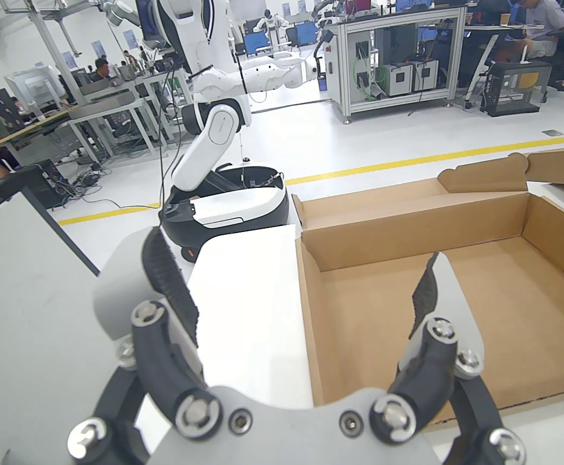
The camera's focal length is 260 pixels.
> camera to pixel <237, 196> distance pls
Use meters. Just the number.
1.43
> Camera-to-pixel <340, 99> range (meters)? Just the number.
2.88
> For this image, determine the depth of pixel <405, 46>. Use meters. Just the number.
2.83
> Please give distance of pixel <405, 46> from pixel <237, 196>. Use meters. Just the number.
2.87
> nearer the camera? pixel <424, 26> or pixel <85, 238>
pixel <85, 238>
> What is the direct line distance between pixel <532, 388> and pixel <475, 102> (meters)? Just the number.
3.46
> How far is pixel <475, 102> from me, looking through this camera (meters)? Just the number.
2.66
